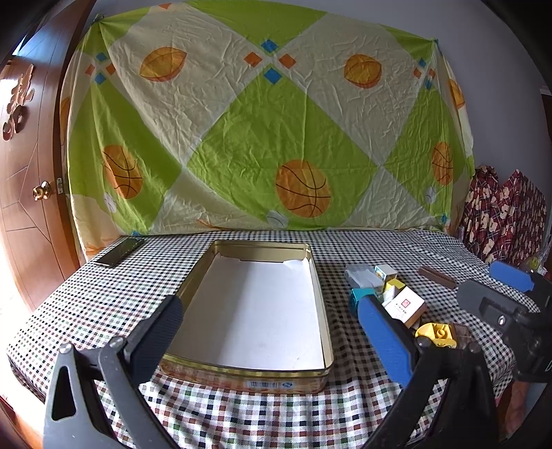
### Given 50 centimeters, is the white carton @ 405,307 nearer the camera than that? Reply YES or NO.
YES.

